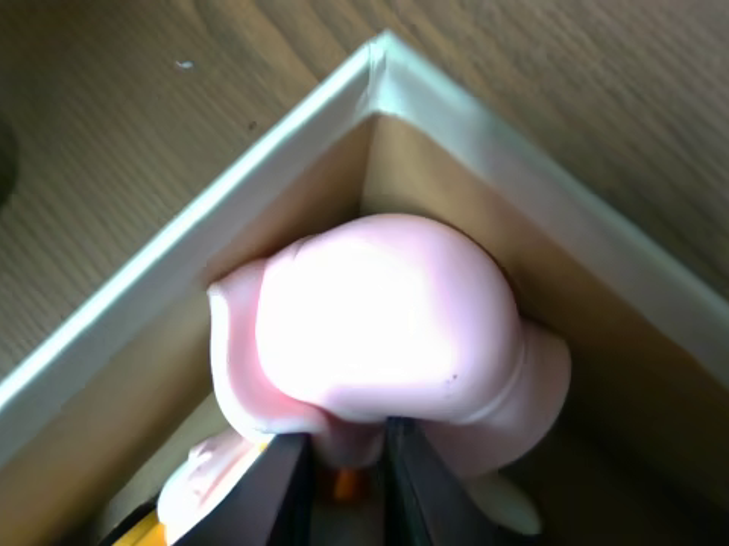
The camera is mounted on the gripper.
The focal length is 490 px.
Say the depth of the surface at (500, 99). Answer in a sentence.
The camera is 6.9 inches from the surface at (500, 99).
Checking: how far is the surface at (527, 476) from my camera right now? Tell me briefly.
Maybe 6.1 inches.
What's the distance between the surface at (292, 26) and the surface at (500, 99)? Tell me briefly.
Best guess: 3.1 inches.
